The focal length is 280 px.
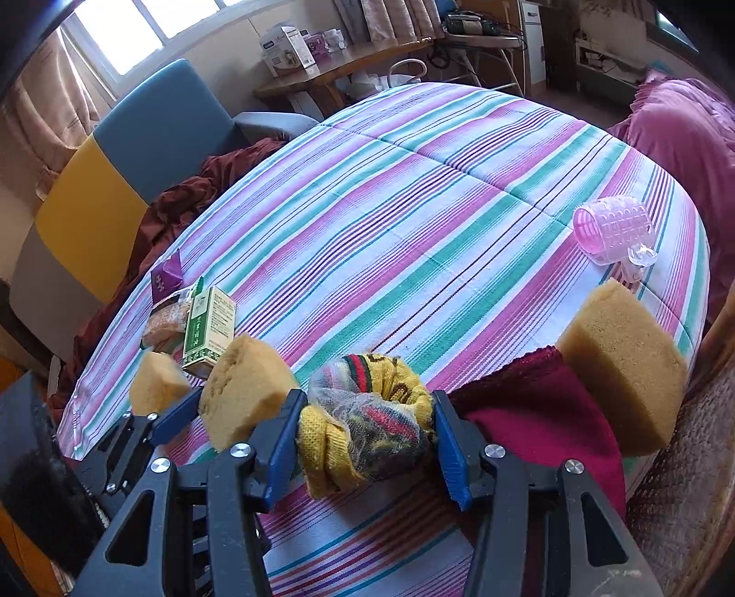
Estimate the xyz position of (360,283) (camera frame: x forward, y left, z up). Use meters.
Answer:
(0.199, 0.004, 0.028)

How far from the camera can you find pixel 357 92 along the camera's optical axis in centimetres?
69.4

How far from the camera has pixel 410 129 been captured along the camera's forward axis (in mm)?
289

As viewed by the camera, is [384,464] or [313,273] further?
[313,273]

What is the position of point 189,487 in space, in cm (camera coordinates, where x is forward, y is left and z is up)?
(6.0, 5.2, -4.9)

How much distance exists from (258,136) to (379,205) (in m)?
0.56

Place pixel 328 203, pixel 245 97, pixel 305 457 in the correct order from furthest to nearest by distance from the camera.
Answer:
pixel 245 97 → pixel 328 203 → pixel 305 457

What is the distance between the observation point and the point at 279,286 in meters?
0.23

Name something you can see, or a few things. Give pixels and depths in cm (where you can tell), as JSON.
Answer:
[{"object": "pink hair roller", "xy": [613, 228]}, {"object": "dark red cloth", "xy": [541, 418], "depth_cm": 9.3}]

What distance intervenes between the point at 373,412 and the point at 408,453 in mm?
21

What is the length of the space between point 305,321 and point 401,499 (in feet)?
0.44

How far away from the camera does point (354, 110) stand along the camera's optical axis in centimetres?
36.7

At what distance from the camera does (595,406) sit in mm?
83

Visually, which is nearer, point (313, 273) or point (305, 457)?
point (305, 457)

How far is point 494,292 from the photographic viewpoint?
16.3cm

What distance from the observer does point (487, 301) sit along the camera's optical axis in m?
0.16

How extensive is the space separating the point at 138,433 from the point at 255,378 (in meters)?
0.10

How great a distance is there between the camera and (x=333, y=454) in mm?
96
